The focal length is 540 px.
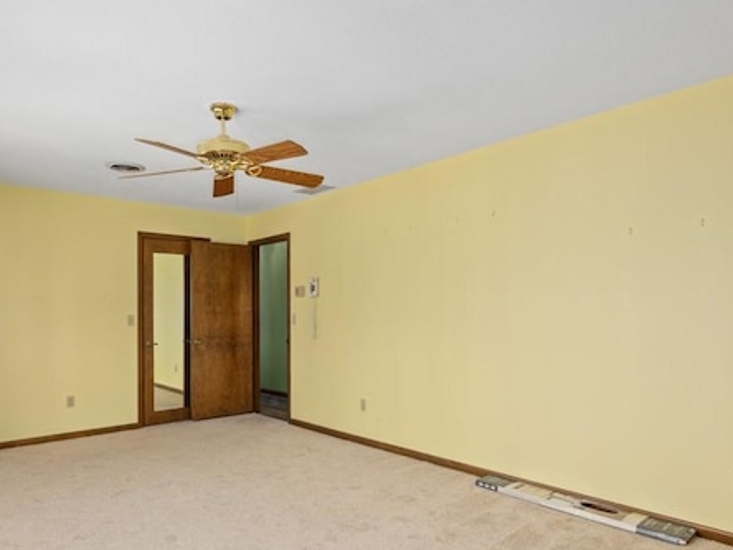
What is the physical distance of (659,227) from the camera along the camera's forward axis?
315 centimetres

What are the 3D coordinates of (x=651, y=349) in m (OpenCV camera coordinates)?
(1.61, 0.43, 3.15)

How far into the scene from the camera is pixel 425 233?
4494mm

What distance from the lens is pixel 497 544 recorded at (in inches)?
110

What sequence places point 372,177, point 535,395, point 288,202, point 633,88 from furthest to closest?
point 288,202 → point 372,177 → point 535,395 → point 633,88

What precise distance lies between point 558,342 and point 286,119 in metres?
2.23

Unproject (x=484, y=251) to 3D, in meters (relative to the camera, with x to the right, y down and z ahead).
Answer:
(0.86, -0.16, 4.04)

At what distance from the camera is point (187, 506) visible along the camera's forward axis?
3273 millimetres

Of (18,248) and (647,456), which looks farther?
(18,248)

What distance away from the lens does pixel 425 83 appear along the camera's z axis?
114 inches

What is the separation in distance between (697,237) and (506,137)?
1.38m

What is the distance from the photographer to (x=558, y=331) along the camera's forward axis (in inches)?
140

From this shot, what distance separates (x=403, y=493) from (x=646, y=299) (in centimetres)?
193

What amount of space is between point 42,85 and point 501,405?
3.42m

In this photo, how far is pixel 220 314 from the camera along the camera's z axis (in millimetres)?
6210

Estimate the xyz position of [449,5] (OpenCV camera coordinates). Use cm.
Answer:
(32, -105, 220)

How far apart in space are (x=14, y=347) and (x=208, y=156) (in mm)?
3275

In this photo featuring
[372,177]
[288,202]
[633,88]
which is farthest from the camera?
[288,202]

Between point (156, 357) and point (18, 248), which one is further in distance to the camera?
point (156, 357)

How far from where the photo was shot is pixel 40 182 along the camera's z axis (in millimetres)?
4826

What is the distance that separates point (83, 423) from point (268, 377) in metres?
2.96

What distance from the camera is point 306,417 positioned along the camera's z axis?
5.66m
